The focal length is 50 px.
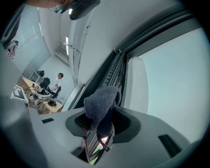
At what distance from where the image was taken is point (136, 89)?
0.17 m

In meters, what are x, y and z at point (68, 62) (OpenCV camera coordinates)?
(-2.396, -1.331, 2.750)

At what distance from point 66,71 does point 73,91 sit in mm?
1787

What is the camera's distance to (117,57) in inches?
8.38

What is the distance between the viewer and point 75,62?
1096 millimetres

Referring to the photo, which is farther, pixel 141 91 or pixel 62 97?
pixel 62 97

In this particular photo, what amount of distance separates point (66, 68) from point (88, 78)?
10.109ft

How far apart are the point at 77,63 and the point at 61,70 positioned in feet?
9.29

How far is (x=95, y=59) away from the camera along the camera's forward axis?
529 mm

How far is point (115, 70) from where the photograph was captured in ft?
0.58

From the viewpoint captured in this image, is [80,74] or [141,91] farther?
[80,74]

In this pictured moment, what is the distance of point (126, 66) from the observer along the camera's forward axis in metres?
0.21

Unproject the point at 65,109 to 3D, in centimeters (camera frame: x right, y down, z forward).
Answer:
(-185.0, 128.0, 182.7)

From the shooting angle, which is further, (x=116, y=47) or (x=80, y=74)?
(x=80, y=74)

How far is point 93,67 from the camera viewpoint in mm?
675

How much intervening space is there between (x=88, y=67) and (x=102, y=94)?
2.404ft

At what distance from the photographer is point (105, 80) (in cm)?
15.1
